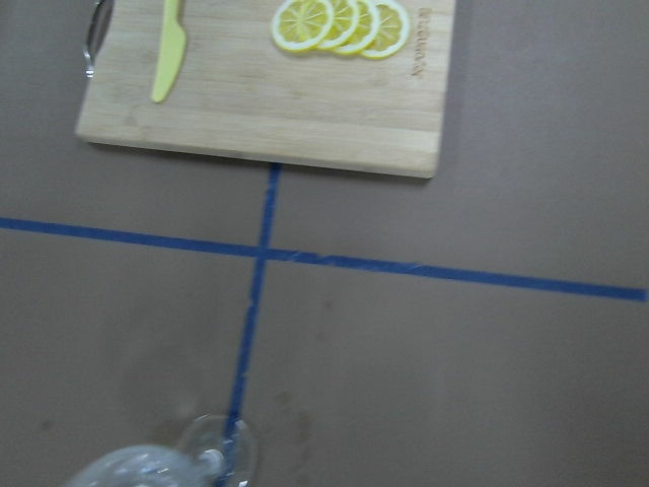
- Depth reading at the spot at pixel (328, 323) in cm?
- 40.0 cm.
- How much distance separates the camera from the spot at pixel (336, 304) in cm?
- 40.2 cm.
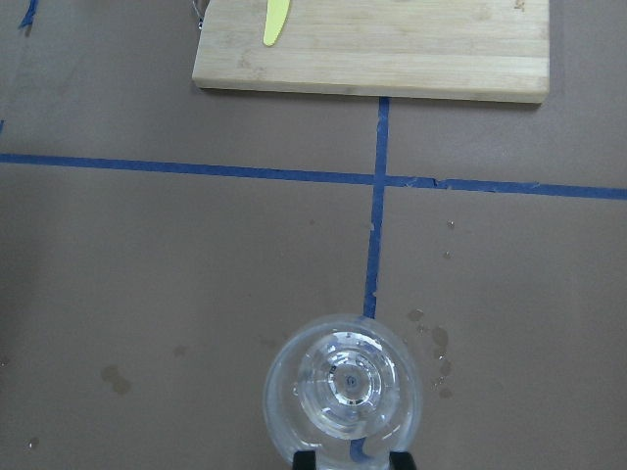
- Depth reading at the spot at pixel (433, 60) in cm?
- 41.7 cm.
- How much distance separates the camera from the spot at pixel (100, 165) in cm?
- 45.1 cm.
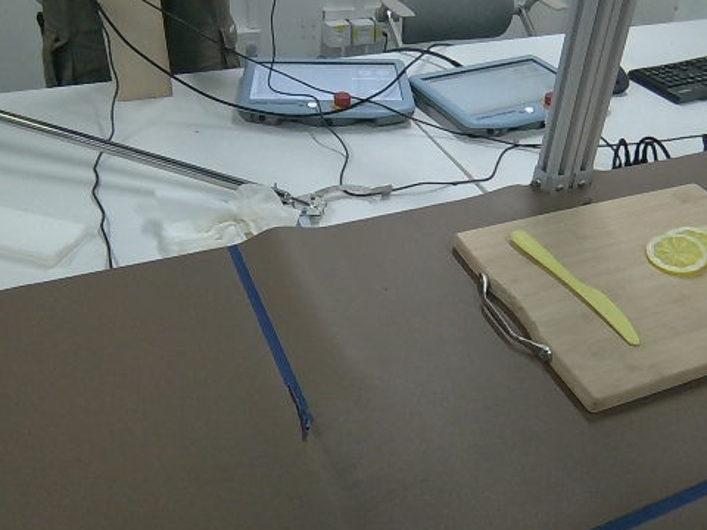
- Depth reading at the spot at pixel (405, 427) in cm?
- 52.7 cm.
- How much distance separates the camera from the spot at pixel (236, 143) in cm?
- 108.8 cm.
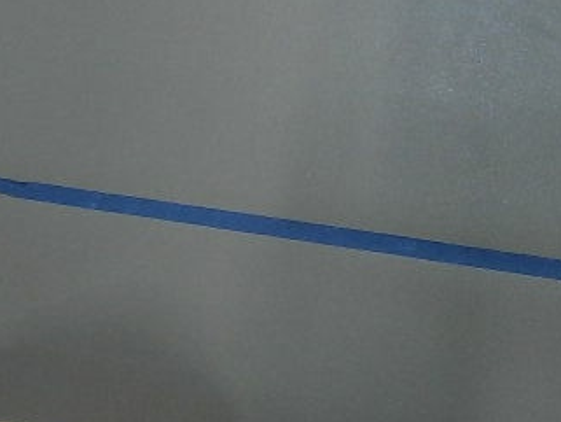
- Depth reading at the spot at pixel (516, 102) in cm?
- 41.3 cm.
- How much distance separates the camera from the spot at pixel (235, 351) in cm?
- 41.2 cm.
